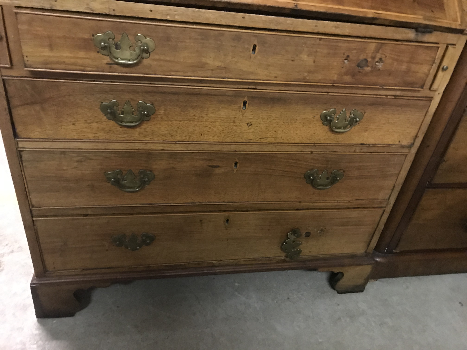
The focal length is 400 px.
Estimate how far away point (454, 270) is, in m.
1.212
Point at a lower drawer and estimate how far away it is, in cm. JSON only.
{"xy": [201, 236], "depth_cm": 92.3}
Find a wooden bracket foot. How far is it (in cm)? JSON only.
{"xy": [61, 297], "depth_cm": 92.6}
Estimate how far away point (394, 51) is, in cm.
76.6
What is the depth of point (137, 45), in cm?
68.1
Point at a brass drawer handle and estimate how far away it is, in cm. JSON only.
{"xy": [124, 47], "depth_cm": 68.0}
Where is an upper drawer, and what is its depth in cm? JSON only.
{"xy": [219, 53], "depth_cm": 71.3}
